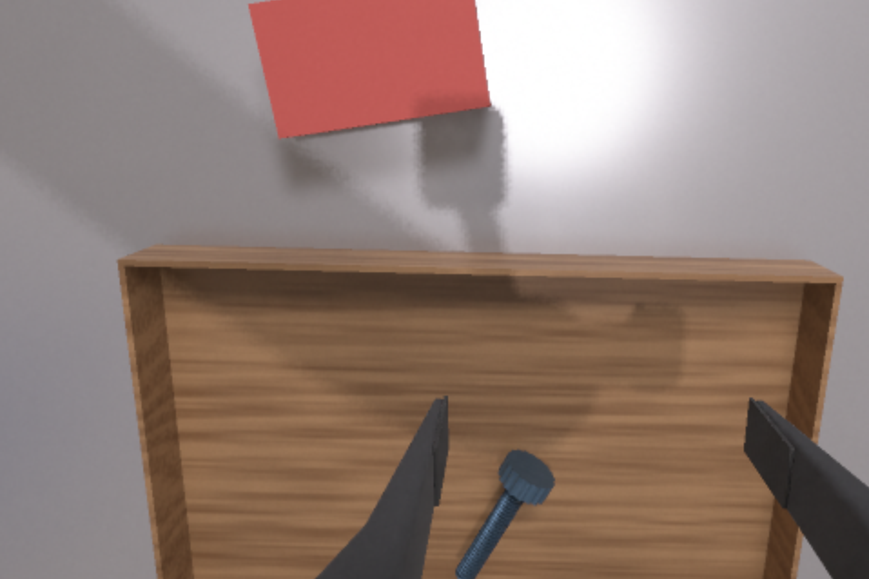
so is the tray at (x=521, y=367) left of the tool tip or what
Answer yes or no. Yes.
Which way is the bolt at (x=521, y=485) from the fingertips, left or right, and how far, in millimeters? Left 16 mm.
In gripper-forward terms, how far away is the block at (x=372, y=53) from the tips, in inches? 3 in.
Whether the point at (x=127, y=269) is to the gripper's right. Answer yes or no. No.
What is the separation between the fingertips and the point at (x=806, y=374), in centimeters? 15 cm.
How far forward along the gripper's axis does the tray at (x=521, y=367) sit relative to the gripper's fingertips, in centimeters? 11 cm.
